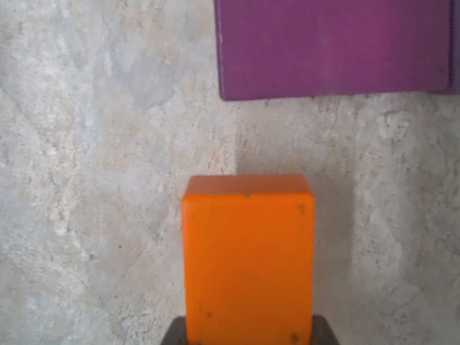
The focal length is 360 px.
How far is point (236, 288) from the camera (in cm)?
8.1
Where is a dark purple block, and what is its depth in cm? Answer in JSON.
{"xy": [313, 33], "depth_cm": 9.5}
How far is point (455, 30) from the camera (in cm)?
9.5
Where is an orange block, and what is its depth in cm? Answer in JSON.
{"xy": [248, 216], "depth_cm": 7.9}
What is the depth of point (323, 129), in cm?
11.4
